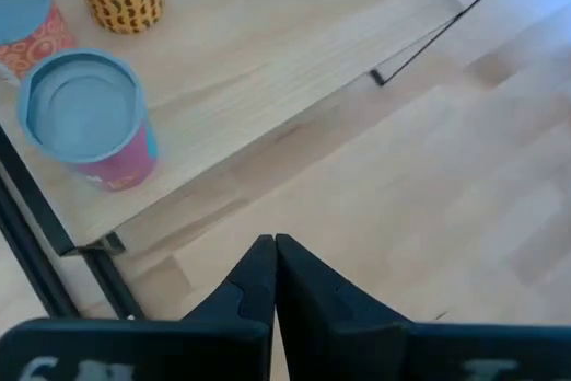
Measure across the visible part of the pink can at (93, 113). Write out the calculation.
Real span ~ 6.1 cm
Opposite edges: (65, 162), (125, 62)
Span in pixels = sqrt((125 - 65)**2 + (162 - 62)**2) = 117 px
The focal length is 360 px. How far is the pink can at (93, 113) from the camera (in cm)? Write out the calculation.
Depth = focal length * real span / span in pixels = 360 * 6.1 / 117 = 18.8 cm
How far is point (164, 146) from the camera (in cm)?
27.2
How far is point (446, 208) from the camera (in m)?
0.457
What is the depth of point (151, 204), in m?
0.263
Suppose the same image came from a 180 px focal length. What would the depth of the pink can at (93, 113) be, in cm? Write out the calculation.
Depth = focal length * real span / span in pixels = 180 * 6.1 / 117 = 9.4 cm
